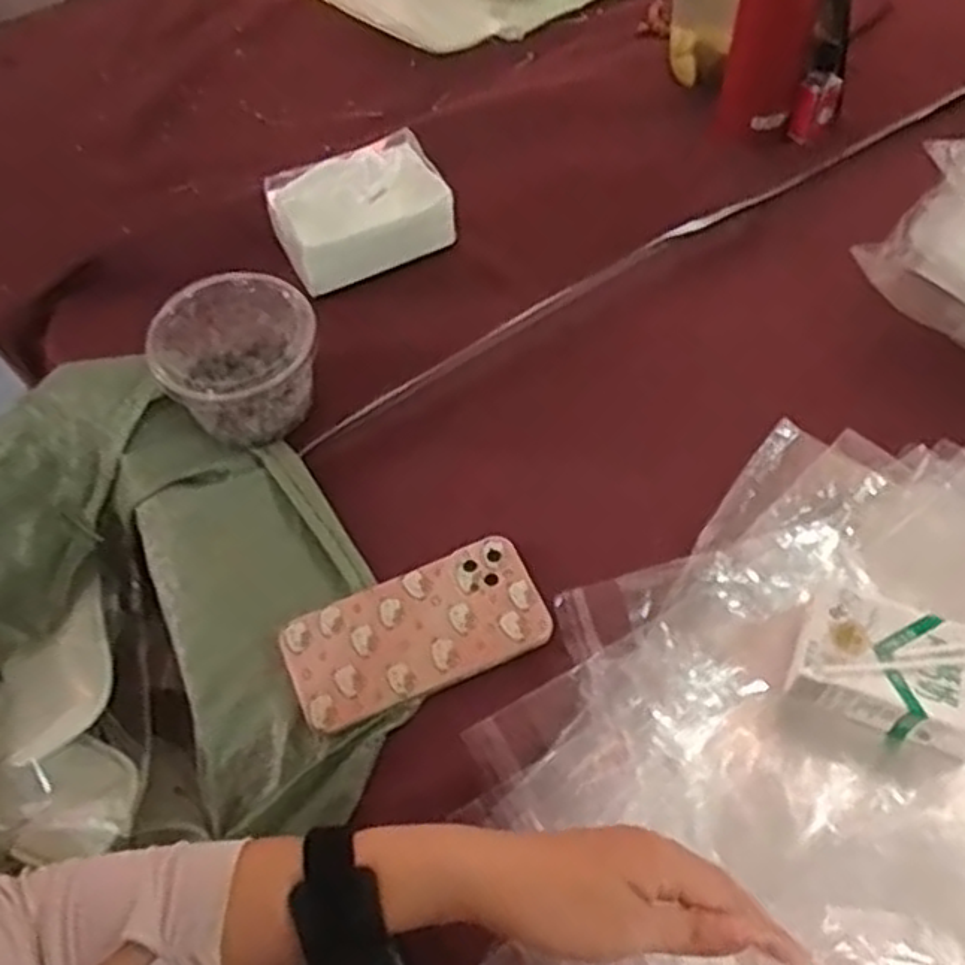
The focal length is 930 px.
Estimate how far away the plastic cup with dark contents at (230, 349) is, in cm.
69.1
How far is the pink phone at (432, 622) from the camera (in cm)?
60.1
